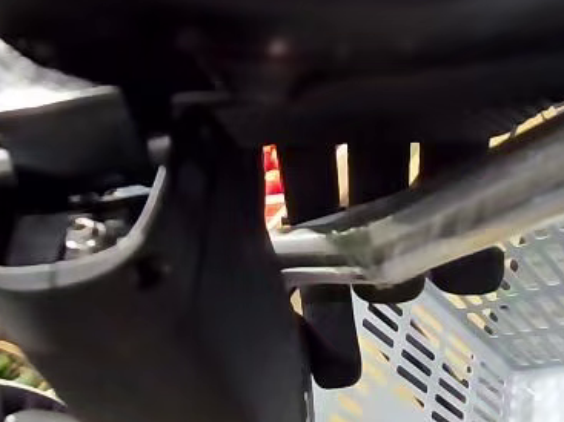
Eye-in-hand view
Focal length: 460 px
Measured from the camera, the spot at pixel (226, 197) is 6 cm away.
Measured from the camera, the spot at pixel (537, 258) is 29 cm away.
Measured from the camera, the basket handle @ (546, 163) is 6 cm away.
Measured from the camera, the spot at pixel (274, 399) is 8 cm away.
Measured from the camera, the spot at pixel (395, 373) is 28 cm away.
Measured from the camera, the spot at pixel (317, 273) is 9 cm away.
